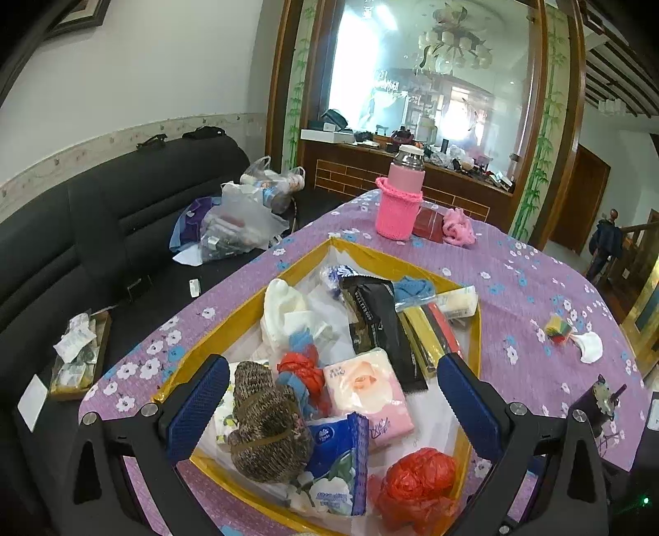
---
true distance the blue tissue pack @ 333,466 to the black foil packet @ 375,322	147 millimeters.
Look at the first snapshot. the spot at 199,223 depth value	939 millimeters.
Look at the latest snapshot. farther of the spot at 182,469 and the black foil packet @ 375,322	The black foil packet @ 375,322.
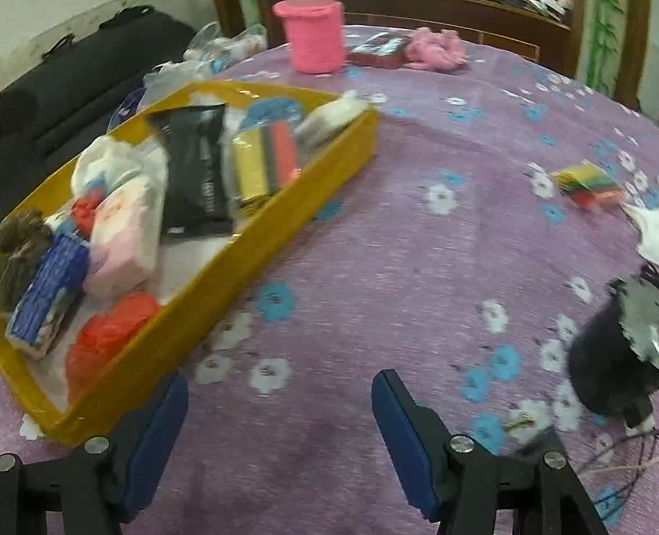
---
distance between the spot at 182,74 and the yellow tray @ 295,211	977 millimeters.
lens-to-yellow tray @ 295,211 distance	205 millimeters.
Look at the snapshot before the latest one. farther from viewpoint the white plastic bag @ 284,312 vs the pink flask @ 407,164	The pink flask.
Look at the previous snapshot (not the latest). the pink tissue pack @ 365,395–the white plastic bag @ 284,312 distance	108 millimeters.
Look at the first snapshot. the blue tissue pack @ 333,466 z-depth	129 millimeters.
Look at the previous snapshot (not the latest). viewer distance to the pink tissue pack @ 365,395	181 millimeters.
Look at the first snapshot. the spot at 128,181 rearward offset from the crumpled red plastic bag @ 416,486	586 millimeters.
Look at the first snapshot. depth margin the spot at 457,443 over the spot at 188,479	44 millimeters.
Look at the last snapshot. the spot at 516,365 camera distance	158 millimeters.
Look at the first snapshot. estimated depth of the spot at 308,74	1124 millimeters.
